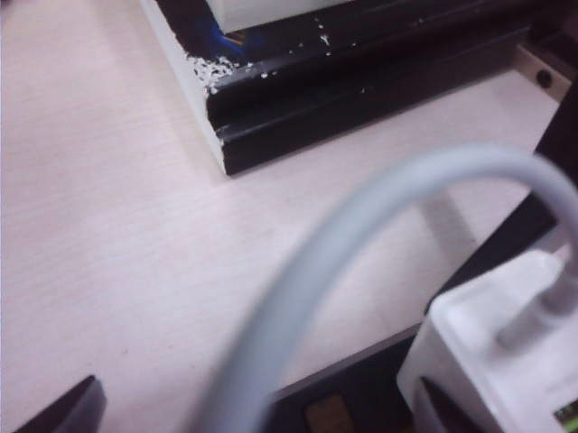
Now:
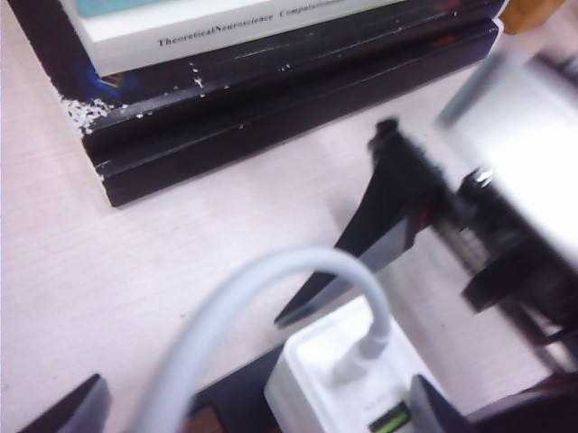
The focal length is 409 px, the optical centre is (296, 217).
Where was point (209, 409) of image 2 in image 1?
[337, 397]
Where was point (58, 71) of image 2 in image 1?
[182, 27]
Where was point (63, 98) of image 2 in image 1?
[188, 55]
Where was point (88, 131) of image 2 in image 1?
[214, 90]
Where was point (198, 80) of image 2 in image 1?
[324, 37]
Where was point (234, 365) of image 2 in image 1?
[350, 349]
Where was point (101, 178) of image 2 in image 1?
[221, 143]
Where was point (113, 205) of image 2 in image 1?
[228, 173]
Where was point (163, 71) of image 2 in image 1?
[288, 27]
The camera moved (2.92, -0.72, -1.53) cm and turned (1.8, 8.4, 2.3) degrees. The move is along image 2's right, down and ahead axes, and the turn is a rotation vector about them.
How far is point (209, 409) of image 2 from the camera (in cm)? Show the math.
In image 1: (337, 397)
Lens distortion: small
Without the rotation = (337, 397) rotated by (-1.8, -8.4, -2.3) degrees = (285, 411)
Parallax in x = 285 - 209 = 76 px
Pixels from centre = 285 - 296 = -11 px
Depth = (focal length * move right - pixels from centre * move ahead) / parallax = (409 * 2.92 - (-11) * (-1.53)) / 76 = (1194.28 - 16.83) / 76 = 1177.45 / 76 = 15.5 cm
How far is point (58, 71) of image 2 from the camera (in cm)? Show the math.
In image 1: (182, 27)
Lens distortion: small
Without the rotation = (182, 27) rotated by (-1.8, -8.4, -2.3) degrees = (109, 39)
Parallax in x = 109 - 58 = 51 px
Pixels from centre = 109 - 296 = -187 px
Depth = (focal length * move right - pixels from centre * move ahead) / parallax = (409 * 2.92 - (-187) * (-1.53)) / 51 = (1194.28 - 286.11) / 51 = 908.17 / 51 = 17.8 cm
